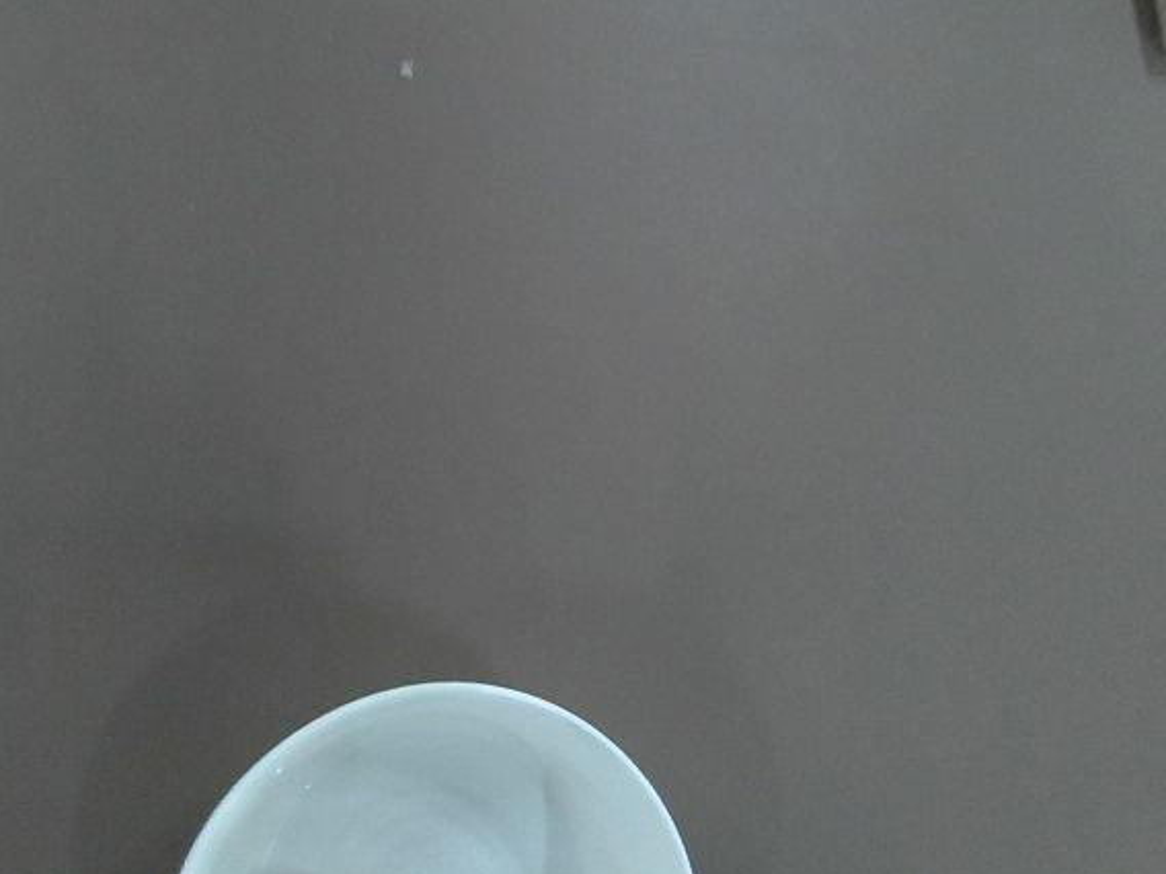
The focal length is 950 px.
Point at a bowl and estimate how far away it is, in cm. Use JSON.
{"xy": [434, 809], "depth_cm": 24.9}
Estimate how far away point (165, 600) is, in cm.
25.2
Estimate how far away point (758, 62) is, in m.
0.31
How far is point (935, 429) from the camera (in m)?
0.30
